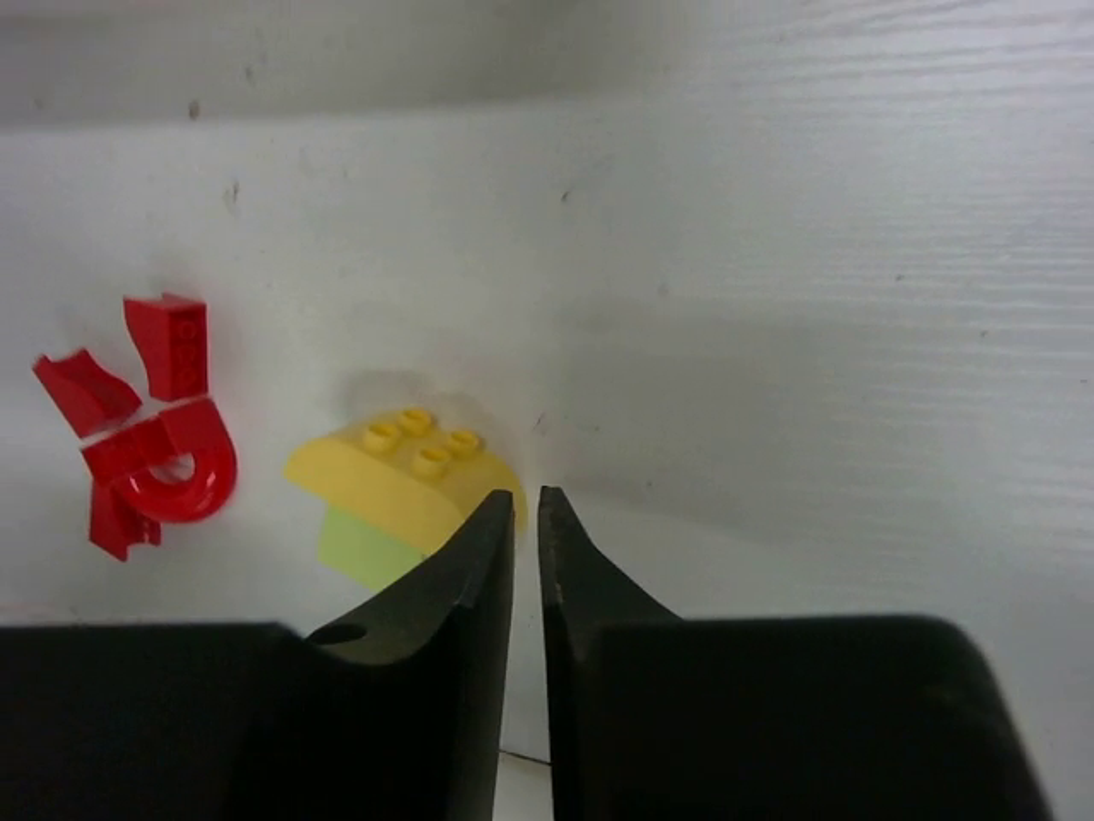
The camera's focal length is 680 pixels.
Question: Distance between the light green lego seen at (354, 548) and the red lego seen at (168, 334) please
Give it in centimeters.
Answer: Around 9.6 cm.

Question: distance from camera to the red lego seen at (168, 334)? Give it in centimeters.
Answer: Close to 21.2 cm.

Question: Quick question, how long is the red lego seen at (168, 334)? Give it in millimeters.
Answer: It comes to about 34 mm.

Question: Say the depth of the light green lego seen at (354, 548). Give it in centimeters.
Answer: It's about 18.2 cm away.

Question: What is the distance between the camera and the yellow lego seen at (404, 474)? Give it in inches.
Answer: Depth: 6.8 in.

